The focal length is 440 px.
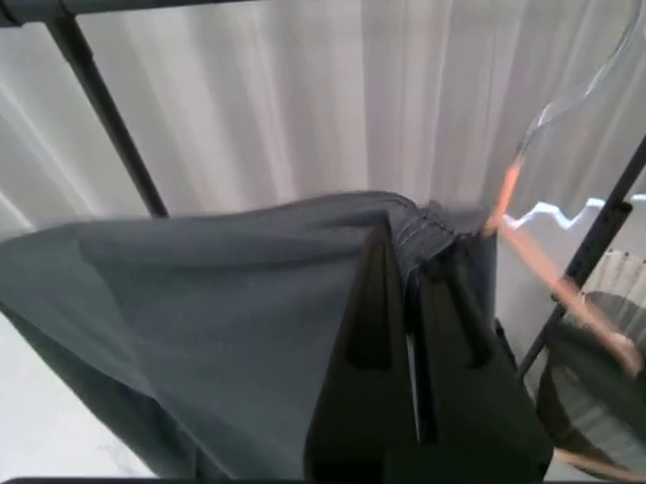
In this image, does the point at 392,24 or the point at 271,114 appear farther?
the point at 271,114

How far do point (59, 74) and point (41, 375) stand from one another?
2.953 feet

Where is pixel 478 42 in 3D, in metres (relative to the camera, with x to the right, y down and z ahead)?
(0.401, -0.516, 1.095)

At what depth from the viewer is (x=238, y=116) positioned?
123.8 cm

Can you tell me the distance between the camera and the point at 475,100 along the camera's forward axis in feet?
4.004

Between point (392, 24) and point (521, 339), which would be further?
point (521, 339)

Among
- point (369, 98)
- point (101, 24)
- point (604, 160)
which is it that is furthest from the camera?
point (604, 160)

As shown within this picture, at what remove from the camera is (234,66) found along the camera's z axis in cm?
112.2

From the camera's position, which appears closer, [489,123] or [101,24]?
[101,24]

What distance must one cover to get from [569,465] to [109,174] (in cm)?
148.8

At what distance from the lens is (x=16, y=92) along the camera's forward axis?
44.50 inches

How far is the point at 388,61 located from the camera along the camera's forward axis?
1.132m

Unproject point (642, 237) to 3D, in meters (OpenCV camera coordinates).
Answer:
(1.216, -0.018, 1.555)

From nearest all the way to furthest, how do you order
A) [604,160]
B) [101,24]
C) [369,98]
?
1. [101,24]
2. [369,98]
3. [604,160]

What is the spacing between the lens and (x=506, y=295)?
1.428m

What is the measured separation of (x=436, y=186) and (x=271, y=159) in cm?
55.9

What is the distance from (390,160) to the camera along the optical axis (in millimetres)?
1389

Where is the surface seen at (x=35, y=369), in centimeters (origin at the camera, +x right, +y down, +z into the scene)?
(-88.3, 39.4, 142.7)

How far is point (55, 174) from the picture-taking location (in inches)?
52.23

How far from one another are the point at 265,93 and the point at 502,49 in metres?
0.635

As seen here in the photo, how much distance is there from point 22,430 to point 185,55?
3.729ft

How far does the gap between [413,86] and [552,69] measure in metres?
0.390

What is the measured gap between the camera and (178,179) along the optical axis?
1396 mm
